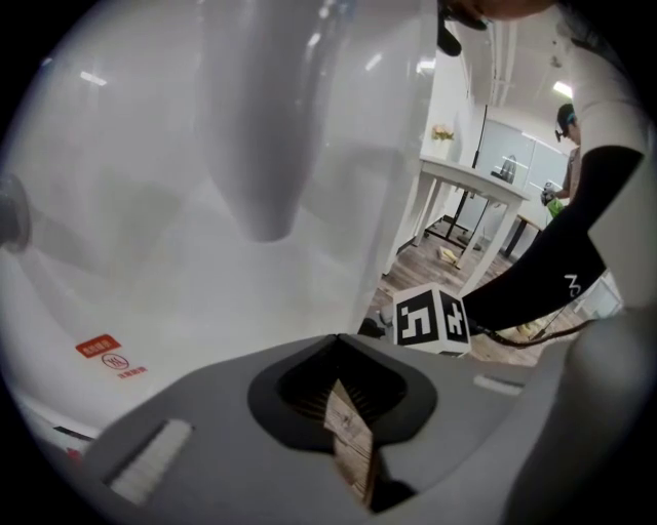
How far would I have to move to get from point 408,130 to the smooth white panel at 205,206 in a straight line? It's about 4.0 inches.
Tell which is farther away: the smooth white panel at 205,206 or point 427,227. It would be point 427,227.
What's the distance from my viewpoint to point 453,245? It's 64.4 inches away.
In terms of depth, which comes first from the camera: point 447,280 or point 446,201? Point 447,280, by the look of it.
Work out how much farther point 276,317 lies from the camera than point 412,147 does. Point 276,317 sits 1.4 inches further back.
